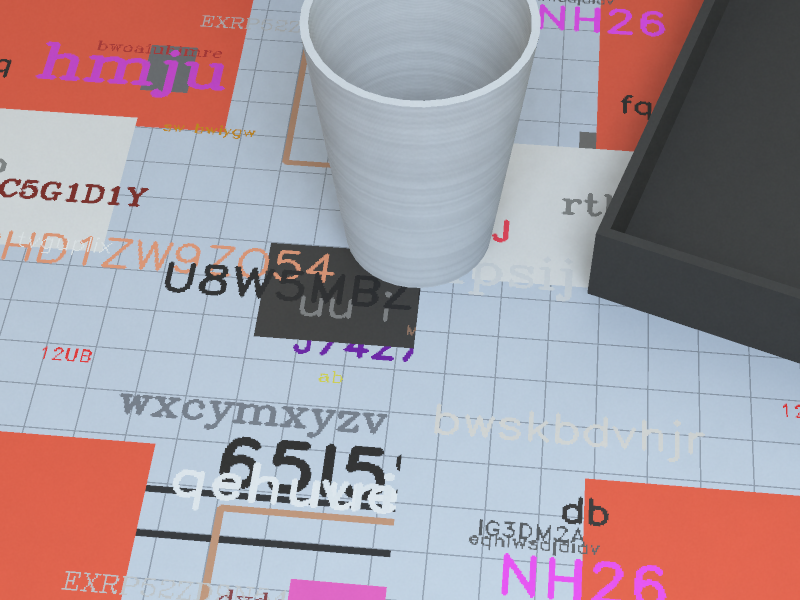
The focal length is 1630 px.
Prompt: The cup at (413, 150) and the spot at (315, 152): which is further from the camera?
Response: the spot at (315, 152)

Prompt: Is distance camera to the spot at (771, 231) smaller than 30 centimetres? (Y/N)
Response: N

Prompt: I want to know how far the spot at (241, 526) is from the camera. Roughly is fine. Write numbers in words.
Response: fifty-eight centimetres

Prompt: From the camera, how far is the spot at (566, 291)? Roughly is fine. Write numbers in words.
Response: sixty-four centimetres

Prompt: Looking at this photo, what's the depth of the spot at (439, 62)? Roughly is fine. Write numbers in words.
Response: sixty-three centimetres

